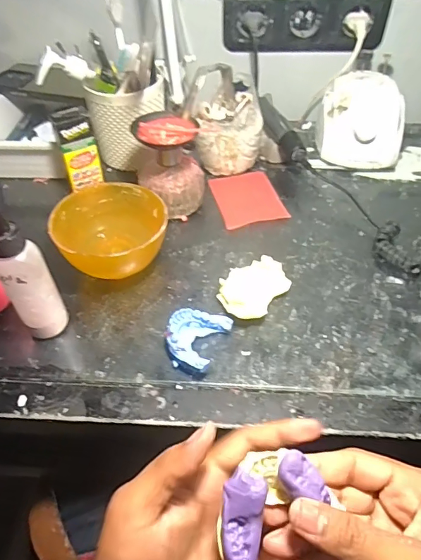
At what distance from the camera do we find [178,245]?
0.49 m

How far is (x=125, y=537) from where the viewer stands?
241mm

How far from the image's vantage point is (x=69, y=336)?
0.41 metres

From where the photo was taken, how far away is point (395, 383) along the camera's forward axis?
0.38 metres

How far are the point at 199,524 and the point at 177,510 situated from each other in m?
0.02

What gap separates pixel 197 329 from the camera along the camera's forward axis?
15.98 inches

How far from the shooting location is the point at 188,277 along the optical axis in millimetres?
457

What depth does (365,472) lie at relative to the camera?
269 millimetres

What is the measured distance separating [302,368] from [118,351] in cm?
16.5

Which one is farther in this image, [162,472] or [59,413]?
[59,413]

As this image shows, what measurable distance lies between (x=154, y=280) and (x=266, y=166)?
0.790ft

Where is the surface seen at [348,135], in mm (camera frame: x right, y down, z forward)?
(174, -182, 552)

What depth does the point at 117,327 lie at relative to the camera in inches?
16.36

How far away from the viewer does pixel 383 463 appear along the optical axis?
27.1cm

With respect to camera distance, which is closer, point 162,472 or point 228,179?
point 162,472

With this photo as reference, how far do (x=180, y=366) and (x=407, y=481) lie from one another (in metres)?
0.20

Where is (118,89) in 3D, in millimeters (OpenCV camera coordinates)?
(-102, -212, 488)

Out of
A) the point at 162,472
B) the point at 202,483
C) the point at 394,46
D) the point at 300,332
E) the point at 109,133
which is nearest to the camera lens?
the point at 162,472

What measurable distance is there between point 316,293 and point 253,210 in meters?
0.14

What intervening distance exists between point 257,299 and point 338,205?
0.634 ft

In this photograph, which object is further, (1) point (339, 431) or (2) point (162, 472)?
(1) point (339, 431)

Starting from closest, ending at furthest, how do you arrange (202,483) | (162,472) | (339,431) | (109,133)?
(162,472)
(202,483)
(339,431)
(109,133)

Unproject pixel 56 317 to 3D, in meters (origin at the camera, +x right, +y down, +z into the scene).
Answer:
(-0.138, 0.033, 0.394)
